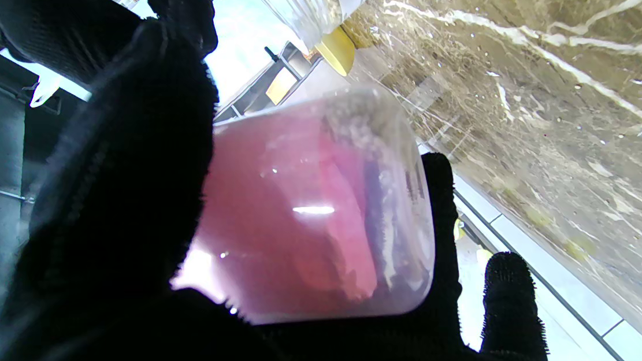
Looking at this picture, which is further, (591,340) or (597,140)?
(591,340)

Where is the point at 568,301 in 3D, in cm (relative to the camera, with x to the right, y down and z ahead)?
(41.2, 20.1, 50.7)

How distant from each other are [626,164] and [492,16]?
111 mm

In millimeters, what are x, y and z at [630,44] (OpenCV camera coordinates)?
(119, -52, 114)

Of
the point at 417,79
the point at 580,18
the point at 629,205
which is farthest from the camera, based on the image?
the point at 417,79

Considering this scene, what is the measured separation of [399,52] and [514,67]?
6.44 inches

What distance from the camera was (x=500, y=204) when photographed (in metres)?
0.46

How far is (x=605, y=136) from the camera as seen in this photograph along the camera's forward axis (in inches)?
6.49

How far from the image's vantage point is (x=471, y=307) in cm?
55.7

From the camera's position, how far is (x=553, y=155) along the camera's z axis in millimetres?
228

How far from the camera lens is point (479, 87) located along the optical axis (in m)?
0.24

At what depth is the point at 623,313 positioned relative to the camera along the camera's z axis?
360mm

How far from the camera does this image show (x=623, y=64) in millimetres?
124

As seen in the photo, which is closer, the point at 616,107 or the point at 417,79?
the point at 616,107

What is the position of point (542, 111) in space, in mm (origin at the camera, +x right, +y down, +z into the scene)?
(143, -45, 197)

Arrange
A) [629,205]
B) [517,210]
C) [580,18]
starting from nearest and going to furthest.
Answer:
[580,18] → [629,205] → [517,210]

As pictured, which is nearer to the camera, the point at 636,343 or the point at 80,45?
the point at 80,45

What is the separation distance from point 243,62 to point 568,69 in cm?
101.8

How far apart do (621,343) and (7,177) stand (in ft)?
9.24

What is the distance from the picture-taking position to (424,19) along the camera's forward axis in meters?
0.24

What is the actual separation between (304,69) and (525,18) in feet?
2.75

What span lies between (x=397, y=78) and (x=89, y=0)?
1.058ft

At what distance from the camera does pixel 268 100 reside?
946 mm
